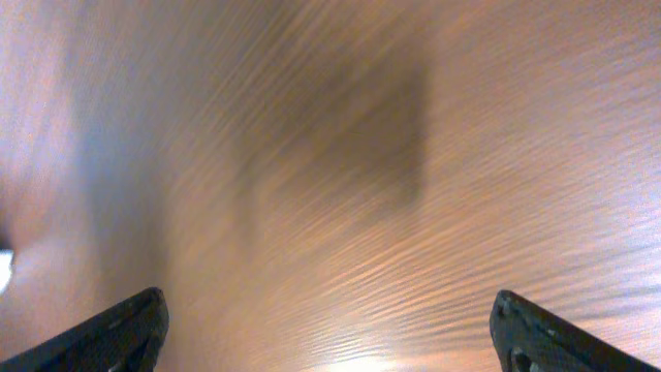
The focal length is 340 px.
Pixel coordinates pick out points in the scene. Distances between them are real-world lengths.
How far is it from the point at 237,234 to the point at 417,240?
12.2cm

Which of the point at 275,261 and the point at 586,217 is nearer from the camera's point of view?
the point at 586,217

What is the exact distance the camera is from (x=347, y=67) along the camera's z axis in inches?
6.49

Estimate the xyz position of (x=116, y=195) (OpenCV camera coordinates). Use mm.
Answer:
(-180, 9, 283)

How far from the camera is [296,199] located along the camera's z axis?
0.647ft

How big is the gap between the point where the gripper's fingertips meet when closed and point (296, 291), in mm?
126

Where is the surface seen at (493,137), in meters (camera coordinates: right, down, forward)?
(0.071, -0.020, 0.143)

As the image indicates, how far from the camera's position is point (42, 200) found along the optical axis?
1.138ft

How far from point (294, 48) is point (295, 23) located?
0.47 inches

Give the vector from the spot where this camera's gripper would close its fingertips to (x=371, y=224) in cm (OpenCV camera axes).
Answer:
(2.4, -1.4, 8.4)

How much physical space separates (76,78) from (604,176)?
1.153 feet

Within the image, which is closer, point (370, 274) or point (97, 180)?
point (370, 274)

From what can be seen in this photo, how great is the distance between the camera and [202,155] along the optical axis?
0.224 metres

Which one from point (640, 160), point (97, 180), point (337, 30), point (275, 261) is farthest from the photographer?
point (97, 180)

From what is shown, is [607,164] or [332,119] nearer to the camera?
[607,164]

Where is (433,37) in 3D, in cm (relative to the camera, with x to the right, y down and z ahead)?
(4.6, -6.4, 14.4)

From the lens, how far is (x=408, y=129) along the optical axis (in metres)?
0.158

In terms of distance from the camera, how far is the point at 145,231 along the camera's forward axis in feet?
0.904

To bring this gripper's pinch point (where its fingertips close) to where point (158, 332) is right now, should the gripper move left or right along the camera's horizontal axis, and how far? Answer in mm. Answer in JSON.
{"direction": "left", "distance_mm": 46}

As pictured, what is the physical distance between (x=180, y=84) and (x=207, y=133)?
3.7 cm

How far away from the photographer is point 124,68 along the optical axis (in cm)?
24.0

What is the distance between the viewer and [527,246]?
0.146 meters

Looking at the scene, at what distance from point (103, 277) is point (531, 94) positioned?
0.381 meters

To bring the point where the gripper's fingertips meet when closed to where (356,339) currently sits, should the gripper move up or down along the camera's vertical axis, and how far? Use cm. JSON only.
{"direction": "down", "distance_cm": 5.8}

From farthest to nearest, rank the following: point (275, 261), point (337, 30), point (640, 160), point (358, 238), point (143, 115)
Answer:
point (143, 115), point (275, 261), point (358, 238), point (337, 30), point (640, 160)

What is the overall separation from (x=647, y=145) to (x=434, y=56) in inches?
3.33

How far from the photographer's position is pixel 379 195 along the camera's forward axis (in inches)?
6.80
